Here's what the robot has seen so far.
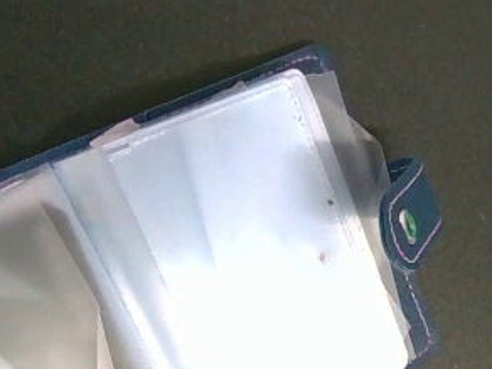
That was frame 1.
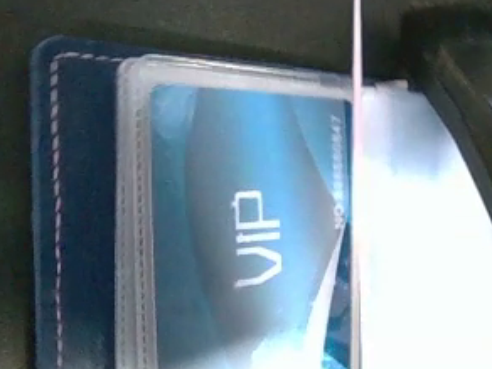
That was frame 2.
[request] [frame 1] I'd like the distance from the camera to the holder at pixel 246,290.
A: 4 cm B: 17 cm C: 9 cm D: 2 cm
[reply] B: 17 cm
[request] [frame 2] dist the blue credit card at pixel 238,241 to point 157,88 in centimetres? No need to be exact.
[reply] 4 cm
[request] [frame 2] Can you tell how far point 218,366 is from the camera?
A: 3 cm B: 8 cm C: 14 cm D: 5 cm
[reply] C: 14 cm
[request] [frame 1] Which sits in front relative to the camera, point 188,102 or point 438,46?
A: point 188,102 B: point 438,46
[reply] A: point 188,102
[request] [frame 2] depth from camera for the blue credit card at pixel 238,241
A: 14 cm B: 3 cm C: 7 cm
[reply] A: 14 cm
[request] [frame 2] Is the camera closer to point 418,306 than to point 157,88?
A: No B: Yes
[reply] A: No
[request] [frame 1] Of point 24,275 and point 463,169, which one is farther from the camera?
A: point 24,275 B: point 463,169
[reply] B: point 463,169
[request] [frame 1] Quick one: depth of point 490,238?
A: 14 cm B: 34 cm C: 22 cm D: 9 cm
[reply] C: 22 cm
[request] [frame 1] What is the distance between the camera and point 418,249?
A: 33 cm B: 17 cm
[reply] B: 17 cm
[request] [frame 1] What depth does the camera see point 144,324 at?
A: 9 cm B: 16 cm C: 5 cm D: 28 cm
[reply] B: 16 cm
